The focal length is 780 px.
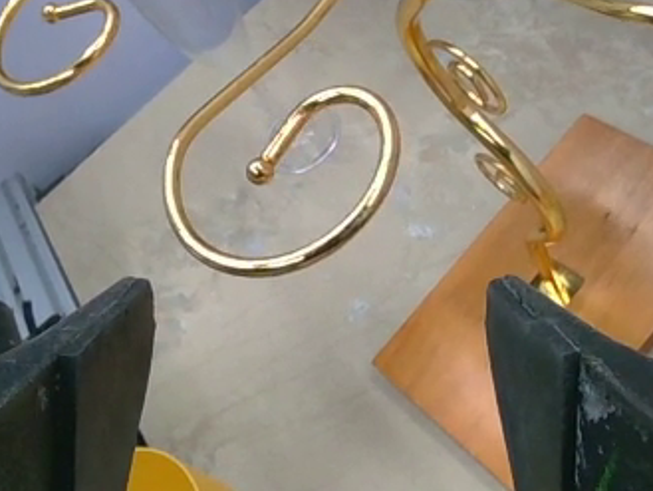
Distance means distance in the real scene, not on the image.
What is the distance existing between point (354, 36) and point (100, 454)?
59.0cm

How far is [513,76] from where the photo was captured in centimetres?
56.9

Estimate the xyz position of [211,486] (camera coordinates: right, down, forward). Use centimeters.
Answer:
(-5.2, 10.7, 35.3)

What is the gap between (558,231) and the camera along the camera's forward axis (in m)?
0.377

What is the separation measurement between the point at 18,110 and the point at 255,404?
1.300 ft

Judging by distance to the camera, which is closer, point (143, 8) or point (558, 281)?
point (558, 281)

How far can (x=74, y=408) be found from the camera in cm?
10.3

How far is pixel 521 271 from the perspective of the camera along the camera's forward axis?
47.6 centimetres

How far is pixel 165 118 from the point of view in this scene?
72.6cm

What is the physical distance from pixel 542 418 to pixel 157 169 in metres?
0.622

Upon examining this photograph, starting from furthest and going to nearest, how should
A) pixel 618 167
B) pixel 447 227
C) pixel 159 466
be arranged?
1. pixel 447 227
2. pixel 618 167
3. pixel 159 466

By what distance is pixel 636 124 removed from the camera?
0.508m

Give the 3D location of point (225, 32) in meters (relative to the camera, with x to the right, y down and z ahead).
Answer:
(-0.069, -0.145, 0.524)

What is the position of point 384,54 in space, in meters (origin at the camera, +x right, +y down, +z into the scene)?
(0.047, -0.157, 0.637)

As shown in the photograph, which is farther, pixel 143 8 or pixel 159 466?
pixel 143 8

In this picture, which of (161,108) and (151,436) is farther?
(161,108)

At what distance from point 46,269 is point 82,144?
0.165m

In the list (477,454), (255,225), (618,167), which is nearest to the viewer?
(477,454)

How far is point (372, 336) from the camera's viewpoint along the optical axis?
525 mm

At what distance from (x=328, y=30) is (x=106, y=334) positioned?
601 mm

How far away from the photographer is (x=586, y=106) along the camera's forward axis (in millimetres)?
532

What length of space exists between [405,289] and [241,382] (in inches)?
5.30

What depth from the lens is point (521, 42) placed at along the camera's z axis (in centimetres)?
58.1
